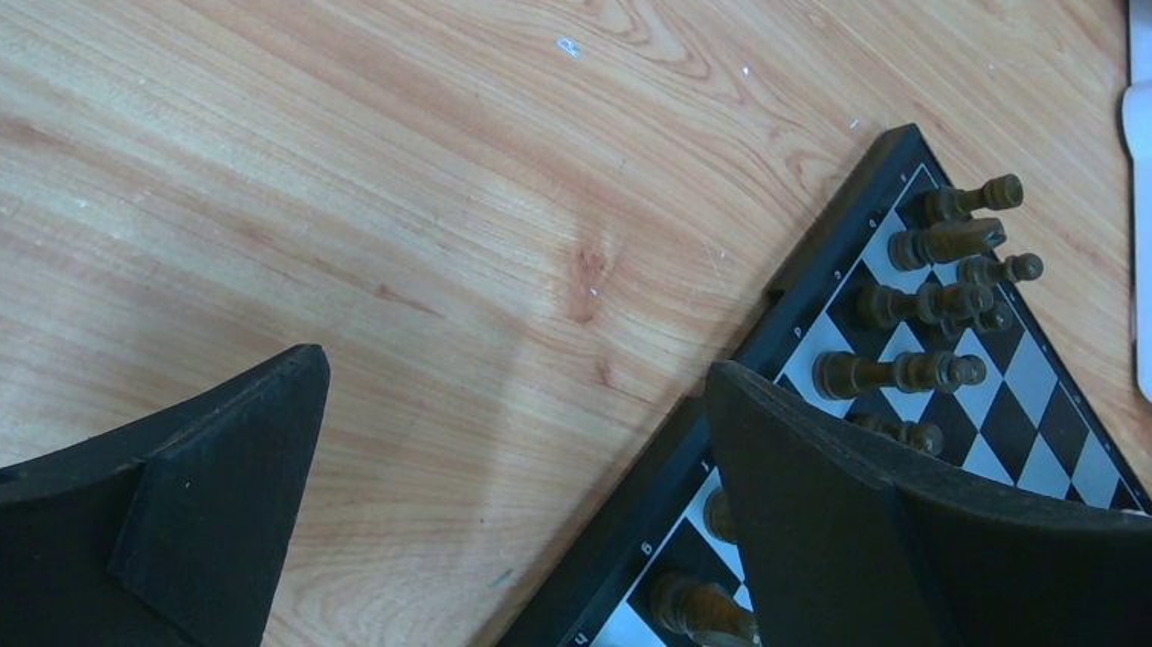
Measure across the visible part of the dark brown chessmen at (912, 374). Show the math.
True size ≈ 6.4 cm
Opposite edges: (813, 376), (986, 374)
Size in the image = √((986 - 813)² + (376 - 374)²) = 173 px
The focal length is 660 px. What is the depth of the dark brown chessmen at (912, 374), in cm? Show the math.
Depth = focal length · true size / size in the image = 660 · 6.4 / 173 = 24.4 cm
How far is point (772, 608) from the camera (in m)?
0.11
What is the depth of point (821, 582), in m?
0.09
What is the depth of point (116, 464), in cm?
8.0
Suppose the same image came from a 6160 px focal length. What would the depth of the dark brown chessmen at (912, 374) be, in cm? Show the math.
Depth = focal length · true size / size in the image = 6160 · 6.4 / 173 = 227.9 cm
